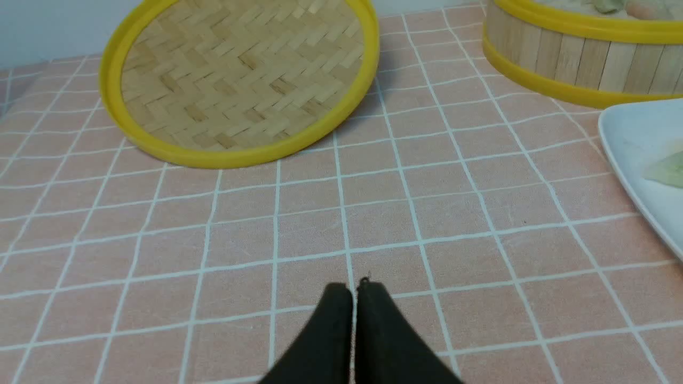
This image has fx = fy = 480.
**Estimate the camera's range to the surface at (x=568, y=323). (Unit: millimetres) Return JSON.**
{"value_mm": 257}

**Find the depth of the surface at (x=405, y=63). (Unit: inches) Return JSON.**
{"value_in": 19.4}

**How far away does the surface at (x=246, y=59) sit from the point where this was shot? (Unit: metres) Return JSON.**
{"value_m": 0.465}

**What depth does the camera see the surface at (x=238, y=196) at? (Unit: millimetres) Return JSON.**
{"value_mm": 362}

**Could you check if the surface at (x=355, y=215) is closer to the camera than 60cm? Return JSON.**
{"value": true}

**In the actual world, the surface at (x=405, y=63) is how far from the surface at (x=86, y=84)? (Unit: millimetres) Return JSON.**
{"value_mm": 345}

